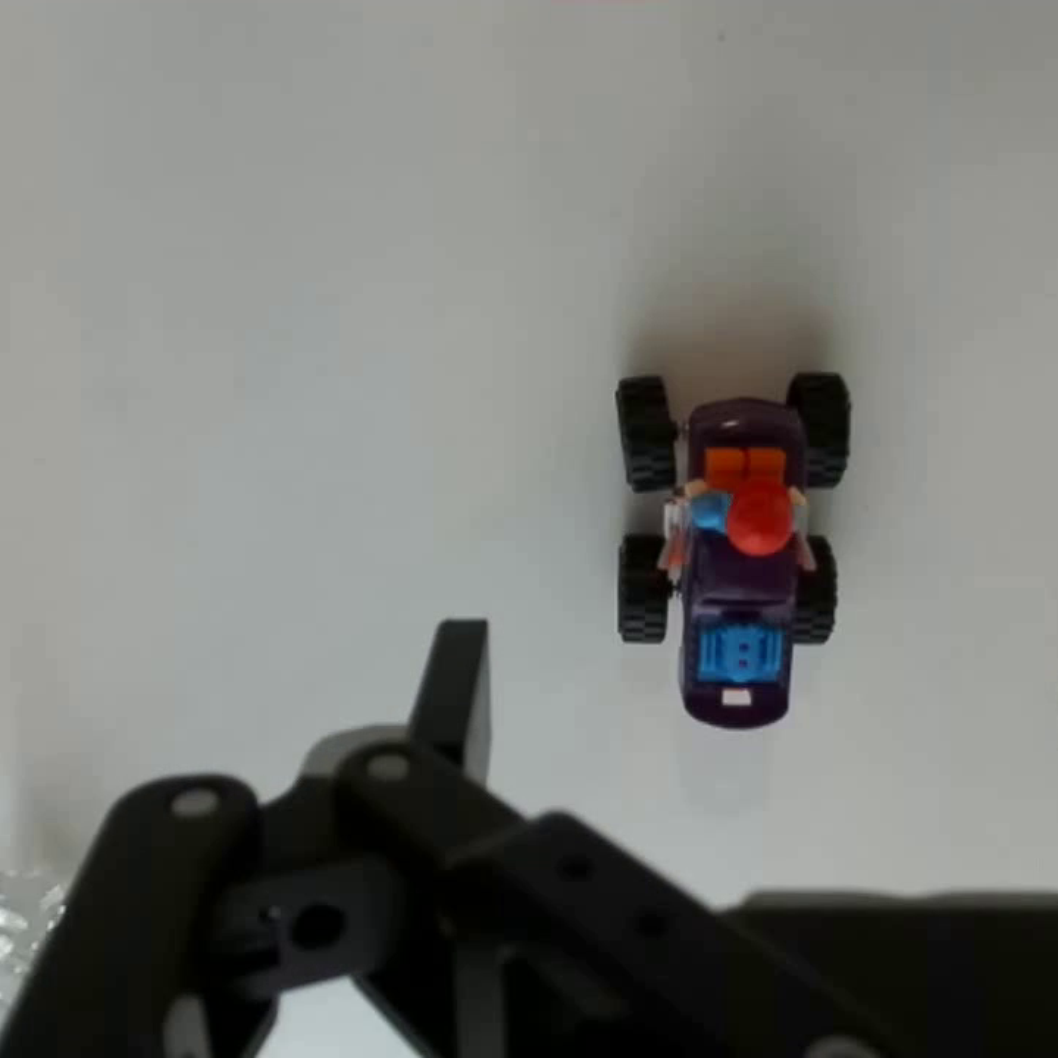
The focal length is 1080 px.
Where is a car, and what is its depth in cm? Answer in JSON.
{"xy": [733, 556], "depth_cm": 23.0}
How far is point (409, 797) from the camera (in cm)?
11.0
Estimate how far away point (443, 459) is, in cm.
27.5
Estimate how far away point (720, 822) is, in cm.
30.9
